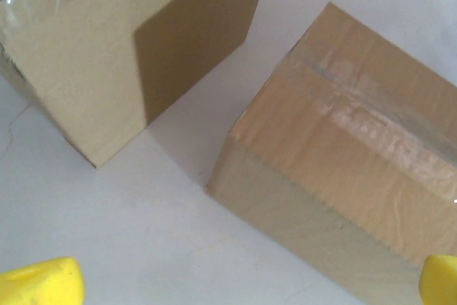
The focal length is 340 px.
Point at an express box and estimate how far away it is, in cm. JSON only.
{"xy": [374, 167], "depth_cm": 20.5}
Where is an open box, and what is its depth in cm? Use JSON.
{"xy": [115, 54], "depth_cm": 21.1}
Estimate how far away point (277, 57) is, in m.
0.419
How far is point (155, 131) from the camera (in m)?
0.359
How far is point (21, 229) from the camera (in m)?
0.304
